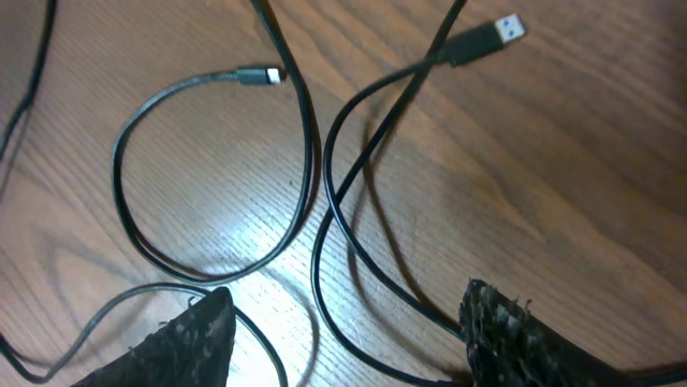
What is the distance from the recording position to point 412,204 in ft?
0.640

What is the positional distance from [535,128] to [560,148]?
0.016 m

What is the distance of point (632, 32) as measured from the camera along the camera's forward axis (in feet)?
0.547

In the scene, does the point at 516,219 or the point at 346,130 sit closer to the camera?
the point at 516,219

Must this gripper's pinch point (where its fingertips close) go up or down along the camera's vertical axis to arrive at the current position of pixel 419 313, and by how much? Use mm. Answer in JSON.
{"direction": "down", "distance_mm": 33}

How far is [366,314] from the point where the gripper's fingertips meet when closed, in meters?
0.115

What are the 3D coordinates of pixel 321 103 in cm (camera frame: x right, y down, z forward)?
(-1.1, -5.2, 20.8)

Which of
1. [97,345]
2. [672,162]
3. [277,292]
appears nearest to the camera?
[672,162]

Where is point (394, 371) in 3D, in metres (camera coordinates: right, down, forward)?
(0.031, 0.103, 0.198)

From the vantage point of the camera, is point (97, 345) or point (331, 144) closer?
point (331, 144)

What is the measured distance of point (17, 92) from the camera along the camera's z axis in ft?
0.887

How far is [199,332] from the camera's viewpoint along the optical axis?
7.1cm

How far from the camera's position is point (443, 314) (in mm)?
192

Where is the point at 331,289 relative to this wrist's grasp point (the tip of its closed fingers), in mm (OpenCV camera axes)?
(-5, 23, 113)

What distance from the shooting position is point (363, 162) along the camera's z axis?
0.201 metres

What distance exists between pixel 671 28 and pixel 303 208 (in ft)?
0.668

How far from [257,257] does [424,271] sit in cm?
10.3

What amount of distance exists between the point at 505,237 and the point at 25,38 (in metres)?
0.369

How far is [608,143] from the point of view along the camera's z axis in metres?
0.170

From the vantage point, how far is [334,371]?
20.9cm

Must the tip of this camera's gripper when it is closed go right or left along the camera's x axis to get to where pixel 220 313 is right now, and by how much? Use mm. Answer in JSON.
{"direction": "left", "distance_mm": 28}

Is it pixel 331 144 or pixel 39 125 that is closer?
pixel 331 144

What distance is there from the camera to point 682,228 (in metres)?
0.163

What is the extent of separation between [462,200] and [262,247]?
123 millimetres

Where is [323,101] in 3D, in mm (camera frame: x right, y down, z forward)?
(-10, -54, 207)

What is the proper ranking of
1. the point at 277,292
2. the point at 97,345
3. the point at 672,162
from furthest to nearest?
the point at 97,345, the point at 277,292, the point at 672,162

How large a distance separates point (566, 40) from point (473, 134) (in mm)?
64
